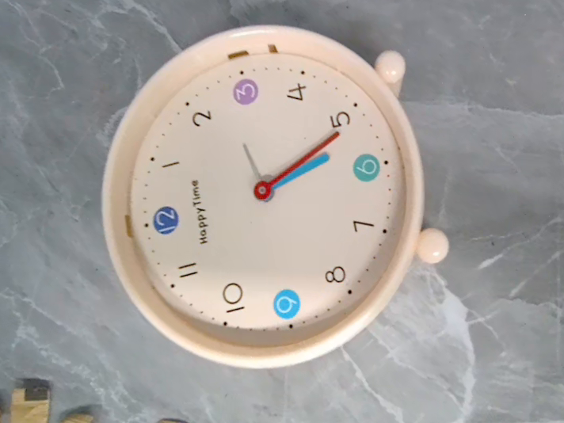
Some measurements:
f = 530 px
Straight-line distance, the surface at (215, 365) to the surface at (66, 252): 84 mm.
From the lens, the surface at (215, 365) is about 233 mm away.
The surface at (304, 162) lies at a distance from the surface at (468, 160) of about 75 mm.
Comparing the surface at (66, 252) and the surface at (552, 348), the more distant object is the surface at (66, 252).
The distance from the camera to the surface at (468, 160) comes out to 226 mm.
The surface at (542, 76) and the surface at (552, 348) sit about 111 mm from each other.
